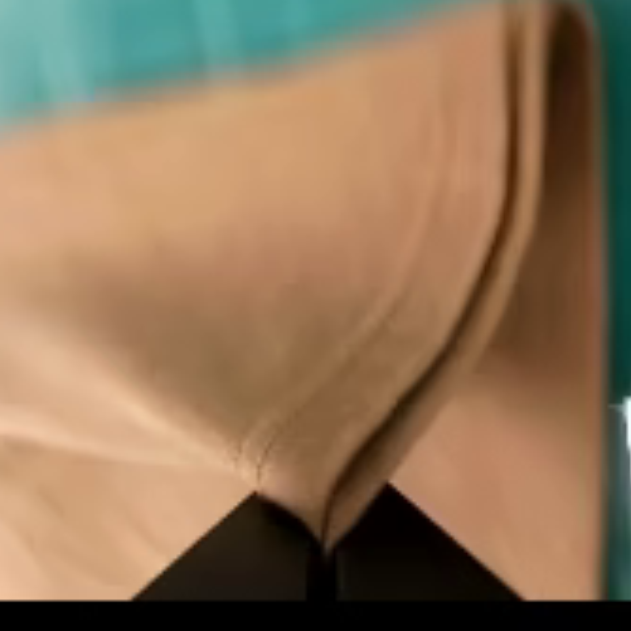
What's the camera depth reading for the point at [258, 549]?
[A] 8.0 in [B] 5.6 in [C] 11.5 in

B

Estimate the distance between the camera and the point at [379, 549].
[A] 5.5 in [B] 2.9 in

A

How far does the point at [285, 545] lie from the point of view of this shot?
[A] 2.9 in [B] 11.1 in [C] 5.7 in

C

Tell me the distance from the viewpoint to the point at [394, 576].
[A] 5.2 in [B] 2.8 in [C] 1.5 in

A

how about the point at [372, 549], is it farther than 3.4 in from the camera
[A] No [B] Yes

B

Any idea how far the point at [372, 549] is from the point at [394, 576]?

0.4 in.

